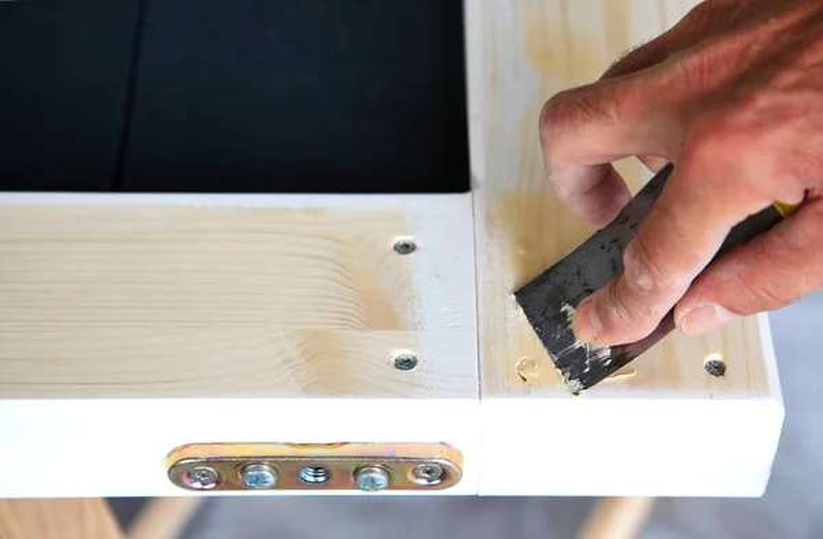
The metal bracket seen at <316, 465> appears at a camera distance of 52.8 cm.
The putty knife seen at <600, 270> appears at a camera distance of 52.3 cm.
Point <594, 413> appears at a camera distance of 50.9 cm.
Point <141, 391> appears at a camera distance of 50.5 cm.
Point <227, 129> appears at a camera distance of 63.2 cm.
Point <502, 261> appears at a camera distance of 54.5 cm.
